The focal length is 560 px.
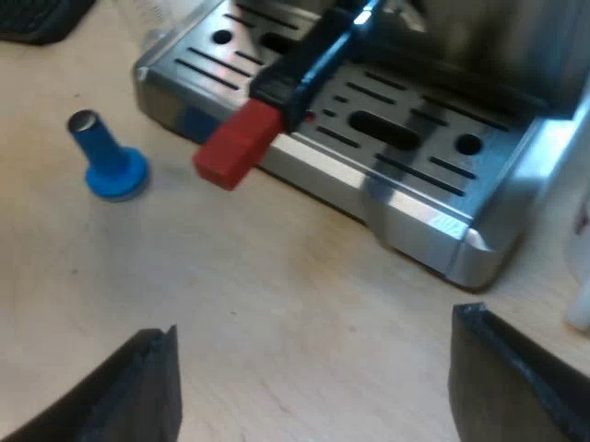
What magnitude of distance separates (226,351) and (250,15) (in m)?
0.278

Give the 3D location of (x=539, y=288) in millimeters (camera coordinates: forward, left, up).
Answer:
(383, -159, -39)

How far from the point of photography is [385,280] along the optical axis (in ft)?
1.308

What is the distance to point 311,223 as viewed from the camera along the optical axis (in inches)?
16.90

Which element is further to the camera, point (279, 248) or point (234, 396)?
point (279, 248)

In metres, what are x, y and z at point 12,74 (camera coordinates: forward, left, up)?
(0.554, 0.284, 0.154)

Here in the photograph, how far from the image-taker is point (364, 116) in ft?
1.345

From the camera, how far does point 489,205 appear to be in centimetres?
35.7

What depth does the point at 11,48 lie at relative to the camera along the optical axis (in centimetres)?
57.6

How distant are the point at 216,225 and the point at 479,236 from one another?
0.648 feet

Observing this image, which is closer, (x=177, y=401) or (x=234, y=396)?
(x=177, y=401)

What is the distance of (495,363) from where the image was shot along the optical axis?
0.094 meters

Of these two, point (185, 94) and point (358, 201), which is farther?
point (185, 94)

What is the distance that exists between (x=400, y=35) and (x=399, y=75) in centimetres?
3.3

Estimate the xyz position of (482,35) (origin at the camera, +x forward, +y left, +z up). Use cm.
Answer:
(38.7, -12.2, 13.4)

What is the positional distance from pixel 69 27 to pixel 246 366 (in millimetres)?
414

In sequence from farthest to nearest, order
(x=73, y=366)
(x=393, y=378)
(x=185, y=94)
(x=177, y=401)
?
(x=185, y=94) → (x=73, y=366) → (x=393, y=378) → (x=177, y=401)

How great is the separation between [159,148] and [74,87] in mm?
123

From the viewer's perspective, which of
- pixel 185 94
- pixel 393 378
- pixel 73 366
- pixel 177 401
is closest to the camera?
pixel 177 401

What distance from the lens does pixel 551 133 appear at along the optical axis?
1.256 ft

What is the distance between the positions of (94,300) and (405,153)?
0.810 feet

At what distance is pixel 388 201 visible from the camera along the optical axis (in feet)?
1.218

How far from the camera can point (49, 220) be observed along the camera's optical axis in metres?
0.457
